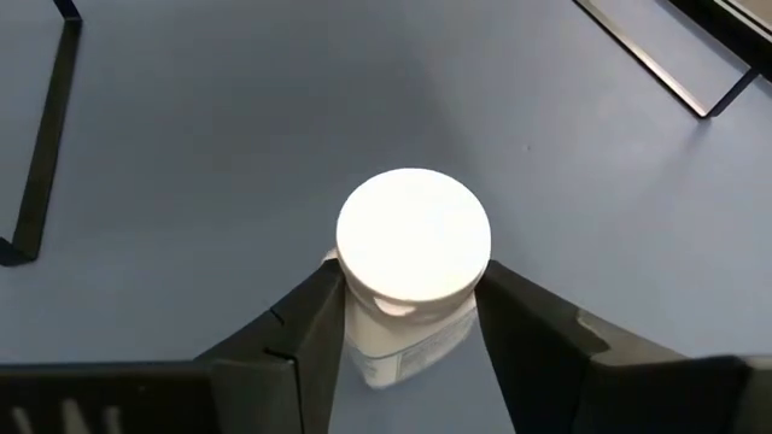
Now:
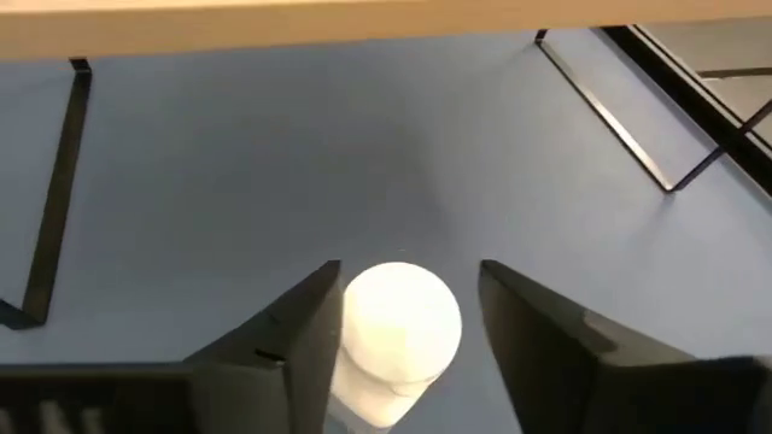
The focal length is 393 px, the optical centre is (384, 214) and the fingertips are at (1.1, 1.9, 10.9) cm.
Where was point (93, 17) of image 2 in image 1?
out of view
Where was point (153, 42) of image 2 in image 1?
out of view
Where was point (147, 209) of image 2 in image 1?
[141, 149]
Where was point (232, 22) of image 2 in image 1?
out of view
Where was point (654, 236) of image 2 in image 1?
[688, 165]
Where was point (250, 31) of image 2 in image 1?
out of view
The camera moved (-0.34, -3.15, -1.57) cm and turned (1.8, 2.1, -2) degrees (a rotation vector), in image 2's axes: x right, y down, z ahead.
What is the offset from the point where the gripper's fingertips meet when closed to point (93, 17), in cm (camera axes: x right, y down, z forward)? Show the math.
In image 1: out of view, so can't triangulate
Depth ≈ 9.1 cm
Right of the camera = (x - centre x) * depth / focal length = (93 - 384) * 9.1 / 393 = -6.7 cm
Down from the camera = (y - centre y) * depth / focal length = (17 - 214) * 9.1 / 393 = -4.6 cm
Offset = (right, down, depth) - fingertips = (-6.7, -4.6, 9.1) - (1.1, 1.9, 10.9) = (-7.8, -6.5, -1.8) cm
Between the fingers? no
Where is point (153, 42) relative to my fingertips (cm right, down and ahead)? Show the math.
In image 1: out of view, so can't triangulate
Depth ≈ 9.8 cm
Right of the camera = (x - centre x) * depth / focal length = (153 - 384) * 9.8 / 393 = -5.8 cm
Down from the camera = (y - centre y) * depth / focal length = (42 - 214) * 9.8 / 393 = -4.3 cm
Offset = (right, down, depth) - fingertips = (-5.8, -4.3, 9.8) - (1.1, 1.9, 10.9) = (-6.9, -6.2, -1.1) cm
Between the fingers? no
